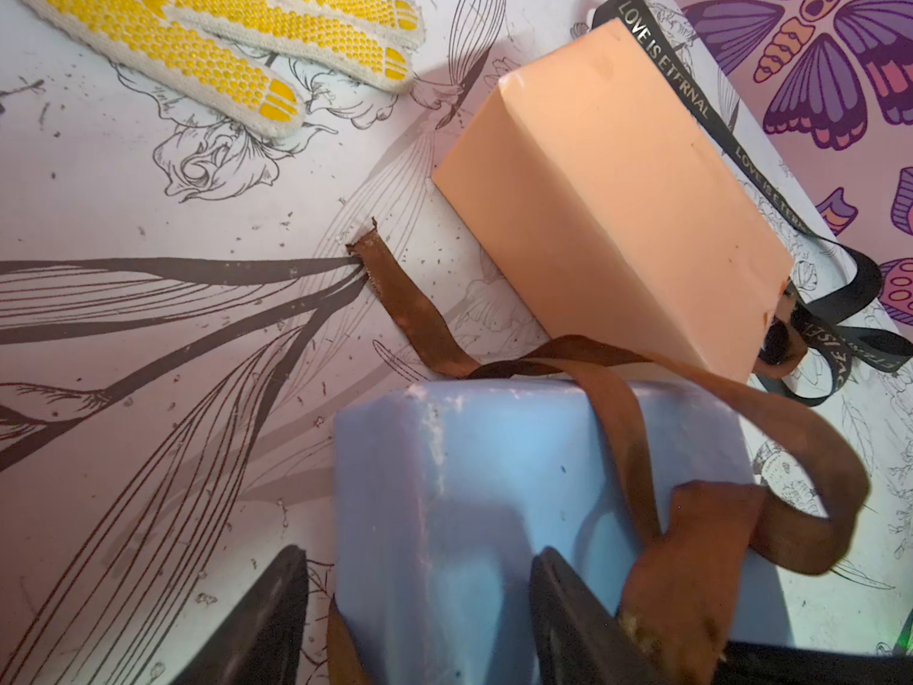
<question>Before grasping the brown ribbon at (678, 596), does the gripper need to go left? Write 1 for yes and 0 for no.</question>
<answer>0</answer>
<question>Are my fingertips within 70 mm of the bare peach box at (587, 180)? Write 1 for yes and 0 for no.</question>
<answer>0</answer>
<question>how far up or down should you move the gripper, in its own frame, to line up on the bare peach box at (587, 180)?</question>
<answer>68 mm up</answer>
